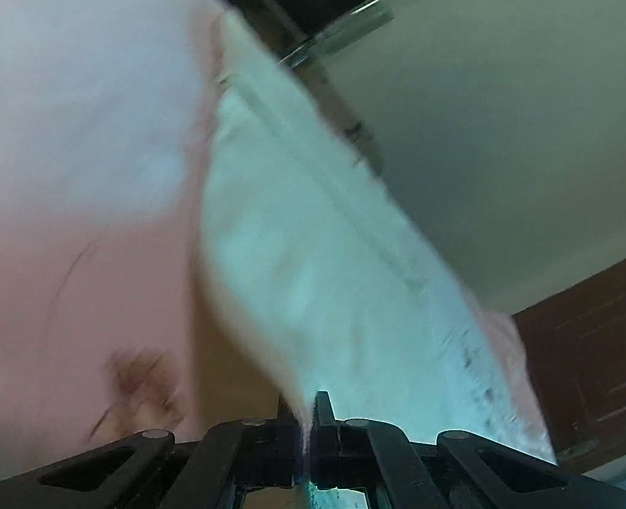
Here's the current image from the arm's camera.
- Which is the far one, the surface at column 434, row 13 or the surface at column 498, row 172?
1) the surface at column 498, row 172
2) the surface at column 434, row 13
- 1)
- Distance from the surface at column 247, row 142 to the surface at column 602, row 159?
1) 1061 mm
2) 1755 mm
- 2)
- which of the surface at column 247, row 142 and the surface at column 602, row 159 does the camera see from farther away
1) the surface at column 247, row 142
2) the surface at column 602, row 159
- 2)
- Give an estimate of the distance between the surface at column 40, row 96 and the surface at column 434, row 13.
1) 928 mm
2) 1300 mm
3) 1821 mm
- 2)
